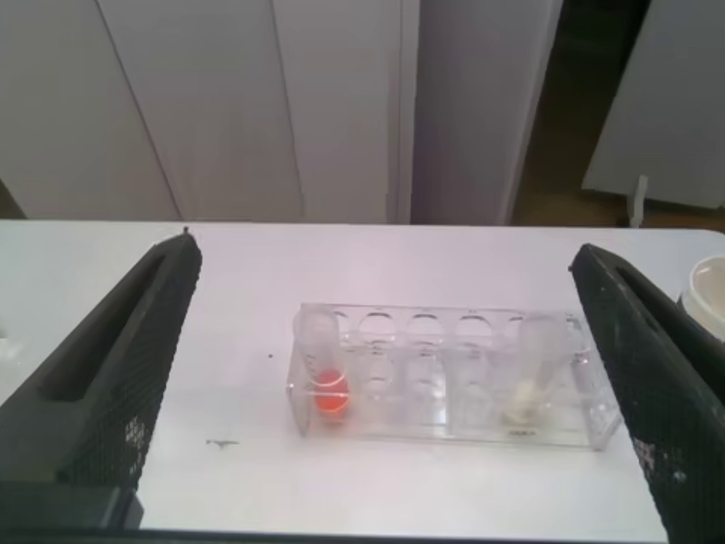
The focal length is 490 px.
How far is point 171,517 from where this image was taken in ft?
1.16

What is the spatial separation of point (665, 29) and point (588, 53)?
115.1 cm

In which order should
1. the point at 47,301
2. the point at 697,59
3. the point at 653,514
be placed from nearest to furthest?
1. the point at 653,514
2. the point at 47,301
3. the point at 697,59

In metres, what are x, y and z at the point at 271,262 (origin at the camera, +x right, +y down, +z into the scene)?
(-0.097, -0.010, 0.517)

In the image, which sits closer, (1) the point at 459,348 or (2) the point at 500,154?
(1) the point at 459,348

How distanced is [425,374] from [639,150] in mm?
1386

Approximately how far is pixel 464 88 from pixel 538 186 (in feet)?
2.29

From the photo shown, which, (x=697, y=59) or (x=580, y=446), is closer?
(x=580, y=446)

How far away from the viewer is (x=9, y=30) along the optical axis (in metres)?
1.06

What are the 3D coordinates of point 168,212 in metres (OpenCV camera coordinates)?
(-0.604, -0.185, 1.502)

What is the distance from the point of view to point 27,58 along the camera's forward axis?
43.52 inches

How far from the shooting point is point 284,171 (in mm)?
1366

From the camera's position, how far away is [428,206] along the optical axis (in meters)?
1.41

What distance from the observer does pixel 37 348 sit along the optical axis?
1.489 ft

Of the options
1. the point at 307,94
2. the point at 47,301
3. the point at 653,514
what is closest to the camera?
the point at 653,514

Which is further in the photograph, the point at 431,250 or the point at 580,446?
the point at 431,250

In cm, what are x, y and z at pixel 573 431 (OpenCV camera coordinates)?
(16.0, 12.1, 37.6)

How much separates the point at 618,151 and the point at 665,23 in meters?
0.36

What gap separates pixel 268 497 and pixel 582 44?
2548 millimetres

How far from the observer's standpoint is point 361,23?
87.1 centimetres

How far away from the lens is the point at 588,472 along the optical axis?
36.7cm

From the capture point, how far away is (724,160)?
1.39m

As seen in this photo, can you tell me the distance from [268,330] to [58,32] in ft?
3.49
